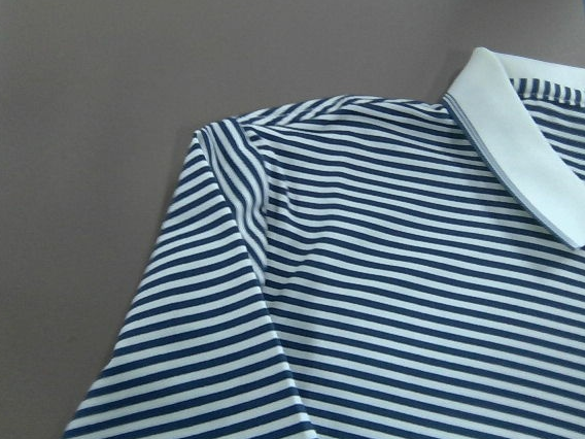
Estimate the camera's range to the spot at x=484, y=189.

Maybe 0.253 m.

how far away is the spot at x=41, y=52 from the spot at x=218, y=160

I'd say 0.121 m.

What is the depth value of the spot at x=299, y=171?

I'd estimate 0.248 m.

